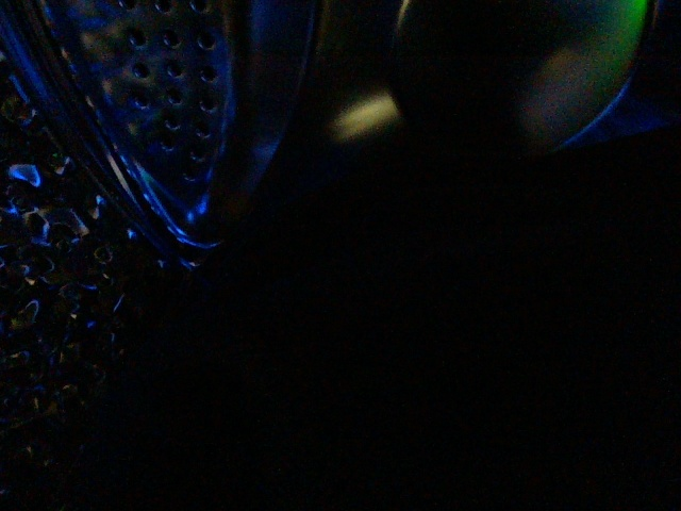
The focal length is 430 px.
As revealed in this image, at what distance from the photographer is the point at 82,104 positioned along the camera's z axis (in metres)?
0.259

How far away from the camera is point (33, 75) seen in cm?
24.4

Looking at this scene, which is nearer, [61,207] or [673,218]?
[673,218]

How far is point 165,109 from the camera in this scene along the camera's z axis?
262mm

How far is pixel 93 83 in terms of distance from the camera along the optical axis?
0.831ft

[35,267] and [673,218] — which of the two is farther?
[35,267]

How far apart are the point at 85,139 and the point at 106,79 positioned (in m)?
0.042

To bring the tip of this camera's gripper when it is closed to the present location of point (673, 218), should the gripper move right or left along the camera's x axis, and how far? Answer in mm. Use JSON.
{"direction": "right", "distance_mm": 40}

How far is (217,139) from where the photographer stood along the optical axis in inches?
10.39

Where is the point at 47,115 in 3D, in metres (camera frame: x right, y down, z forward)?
(-0.177, -0.088, 0.254)

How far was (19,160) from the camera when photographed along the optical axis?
24.3cm

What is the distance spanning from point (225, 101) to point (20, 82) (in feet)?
0.382

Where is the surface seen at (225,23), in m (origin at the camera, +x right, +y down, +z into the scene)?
(-0.062, -0.127, 0.226)

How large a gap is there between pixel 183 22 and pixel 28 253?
157 millimetres

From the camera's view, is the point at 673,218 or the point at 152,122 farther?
the point at 152,122

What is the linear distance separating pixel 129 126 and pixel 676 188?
284 mm

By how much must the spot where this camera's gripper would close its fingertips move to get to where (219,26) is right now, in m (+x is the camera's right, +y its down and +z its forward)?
(-0.075, -0.146, 0.126)

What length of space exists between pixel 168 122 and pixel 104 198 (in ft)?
0.222

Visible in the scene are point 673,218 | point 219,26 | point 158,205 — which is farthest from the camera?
point 158,205

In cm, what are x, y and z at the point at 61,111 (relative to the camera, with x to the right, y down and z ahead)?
(-17.0, -9.2, 25.7)

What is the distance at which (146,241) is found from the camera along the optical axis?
295 millimetres

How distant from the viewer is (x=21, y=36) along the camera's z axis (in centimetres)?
23.5

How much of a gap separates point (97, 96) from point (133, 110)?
0.072 feet

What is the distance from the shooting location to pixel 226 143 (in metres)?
0.261

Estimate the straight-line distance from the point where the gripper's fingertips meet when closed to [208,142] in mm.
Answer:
212

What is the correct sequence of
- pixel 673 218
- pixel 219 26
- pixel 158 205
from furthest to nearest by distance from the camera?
pixel 158 205 → pixel 219 26 → pixel 673 218
